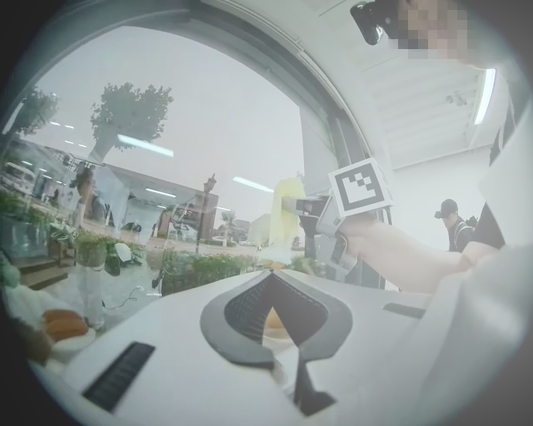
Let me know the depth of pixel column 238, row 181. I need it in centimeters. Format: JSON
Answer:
{"answer_cm": 55.6}
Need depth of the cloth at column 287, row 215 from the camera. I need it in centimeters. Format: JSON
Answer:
{"answer_cm": 26.6}
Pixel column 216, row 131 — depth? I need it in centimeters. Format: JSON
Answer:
{"answer_cm": 53.4}
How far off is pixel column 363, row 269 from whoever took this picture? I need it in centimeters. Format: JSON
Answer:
{"answer_cm": 65.1}
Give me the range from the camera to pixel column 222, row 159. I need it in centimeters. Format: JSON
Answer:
{"answer_cm": 53.4}
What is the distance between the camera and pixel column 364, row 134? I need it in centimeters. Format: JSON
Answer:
{"answer_cm": 121.5}
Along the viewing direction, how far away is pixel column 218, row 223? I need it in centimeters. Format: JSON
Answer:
{"answer_cm": 48.6}
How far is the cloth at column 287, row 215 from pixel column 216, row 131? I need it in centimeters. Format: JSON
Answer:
{"answer_cm": 56.4}
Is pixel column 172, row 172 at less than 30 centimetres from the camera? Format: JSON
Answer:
{"answer": false}
